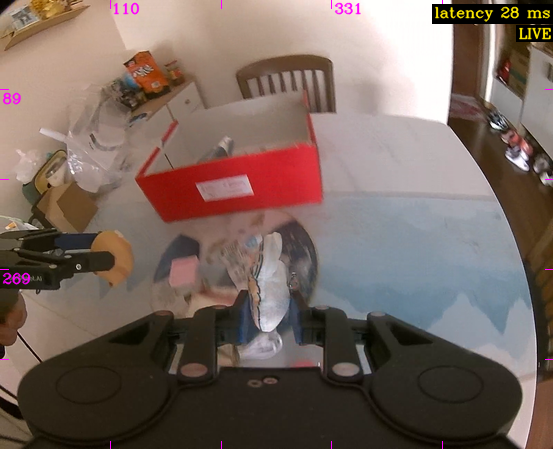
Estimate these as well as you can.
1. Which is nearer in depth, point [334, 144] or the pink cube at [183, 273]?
pink cube at [183, 273]
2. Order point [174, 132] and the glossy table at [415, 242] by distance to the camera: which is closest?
glossy table at [415, 242]
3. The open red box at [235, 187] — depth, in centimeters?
36.6
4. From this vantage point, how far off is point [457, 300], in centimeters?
24.2
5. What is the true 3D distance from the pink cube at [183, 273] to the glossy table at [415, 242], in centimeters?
32.3
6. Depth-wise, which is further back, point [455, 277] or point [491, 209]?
point [491, 209]
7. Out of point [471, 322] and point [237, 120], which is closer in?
point [471, 322]
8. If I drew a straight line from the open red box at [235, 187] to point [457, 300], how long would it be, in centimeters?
33.6
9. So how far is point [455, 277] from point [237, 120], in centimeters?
47.6
